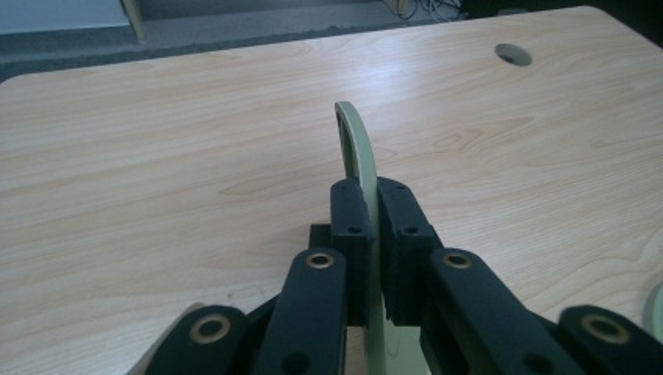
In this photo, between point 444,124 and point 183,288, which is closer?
point 183,288

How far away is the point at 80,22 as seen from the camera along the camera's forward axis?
1.207 meters

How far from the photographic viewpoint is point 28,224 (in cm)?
23.1

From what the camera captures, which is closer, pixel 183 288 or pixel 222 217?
pixel 183 288

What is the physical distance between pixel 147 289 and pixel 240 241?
6.4 centimetres

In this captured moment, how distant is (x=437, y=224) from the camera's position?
0.269 meters

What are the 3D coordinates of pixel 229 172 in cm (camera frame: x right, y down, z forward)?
(-8.3, -1.2, 27.4)

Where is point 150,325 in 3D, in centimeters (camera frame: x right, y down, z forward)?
(-11.0, 8.4, 20.5)

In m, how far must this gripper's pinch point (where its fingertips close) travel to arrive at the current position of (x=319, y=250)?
0.039

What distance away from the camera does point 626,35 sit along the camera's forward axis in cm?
49.5

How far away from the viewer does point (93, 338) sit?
19.7cm

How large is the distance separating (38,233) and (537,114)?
0.455 m

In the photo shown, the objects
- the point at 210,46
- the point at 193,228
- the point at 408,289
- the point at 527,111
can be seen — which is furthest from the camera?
the point at 210,46

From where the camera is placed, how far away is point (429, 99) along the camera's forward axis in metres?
0.357

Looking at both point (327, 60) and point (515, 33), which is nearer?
point (327, 60)

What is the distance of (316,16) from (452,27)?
1185mm

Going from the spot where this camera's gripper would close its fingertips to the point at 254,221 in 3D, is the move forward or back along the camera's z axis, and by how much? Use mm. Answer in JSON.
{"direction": "forward", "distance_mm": 139}

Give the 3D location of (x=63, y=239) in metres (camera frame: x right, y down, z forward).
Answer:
(-0.182, 0.035, 0.228)

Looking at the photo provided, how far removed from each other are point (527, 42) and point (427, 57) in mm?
160

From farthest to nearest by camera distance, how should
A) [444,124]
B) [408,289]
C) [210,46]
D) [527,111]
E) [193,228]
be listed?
1. [210,46]
2. [527,111]
3. [444,124]
4. [193,228]
5. [408,289]

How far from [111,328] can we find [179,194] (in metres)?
0.099

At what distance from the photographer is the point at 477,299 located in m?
0.061

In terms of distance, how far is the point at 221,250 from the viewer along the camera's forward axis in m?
0.236

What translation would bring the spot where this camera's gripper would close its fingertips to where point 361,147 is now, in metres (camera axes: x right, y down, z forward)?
(0.001, -0.022, 0.007)

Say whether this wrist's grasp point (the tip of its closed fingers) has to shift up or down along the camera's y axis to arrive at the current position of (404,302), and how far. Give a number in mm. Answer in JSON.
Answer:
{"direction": "down", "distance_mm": 20}

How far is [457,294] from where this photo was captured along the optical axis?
2.45 inches

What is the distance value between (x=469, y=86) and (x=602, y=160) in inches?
5.90
